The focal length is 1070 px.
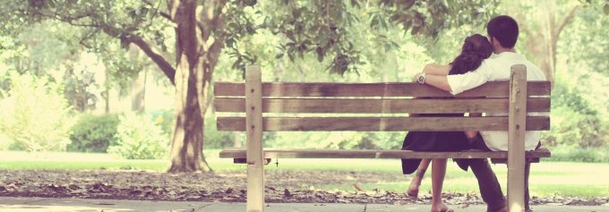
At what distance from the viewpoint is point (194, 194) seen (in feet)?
37.8

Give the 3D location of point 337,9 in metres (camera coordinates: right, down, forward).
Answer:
(0.44, -1.30, 14.34)

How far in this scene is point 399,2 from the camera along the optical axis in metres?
12.4

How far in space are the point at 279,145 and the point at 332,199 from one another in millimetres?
26176

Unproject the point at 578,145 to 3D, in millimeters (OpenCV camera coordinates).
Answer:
(8359, 1200, 32594)

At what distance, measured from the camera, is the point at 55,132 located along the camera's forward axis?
3000cm

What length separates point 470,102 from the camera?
720 centimetres

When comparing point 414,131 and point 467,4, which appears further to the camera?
point 467,4

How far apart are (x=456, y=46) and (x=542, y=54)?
3398 millimetres

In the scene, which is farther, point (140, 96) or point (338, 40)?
point (140, 96)

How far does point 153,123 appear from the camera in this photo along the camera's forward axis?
2977cm

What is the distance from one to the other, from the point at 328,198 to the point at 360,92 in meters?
4.11

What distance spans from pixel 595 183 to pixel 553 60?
16237 mm

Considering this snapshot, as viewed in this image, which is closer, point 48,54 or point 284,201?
point 284,201

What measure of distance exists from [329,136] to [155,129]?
6.07m

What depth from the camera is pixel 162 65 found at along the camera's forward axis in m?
18.6

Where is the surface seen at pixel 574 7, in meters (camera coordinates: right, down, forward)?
(8.51, -3.11, 33.75)

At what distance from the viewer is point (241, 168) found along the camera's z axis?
70.3 feet

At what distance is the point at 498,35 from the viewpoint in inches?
300

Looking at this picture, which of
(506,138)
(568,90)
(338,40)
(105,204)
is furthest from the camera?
(568,90)

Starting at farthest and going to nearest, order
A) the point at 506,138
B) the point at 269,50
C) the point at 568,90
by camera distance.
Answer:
the point at 568,90 > the point at 269,50 > the point at 506,138

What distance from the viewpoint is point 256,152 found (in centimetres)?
719

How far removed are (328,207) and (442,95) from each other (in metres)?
2.40
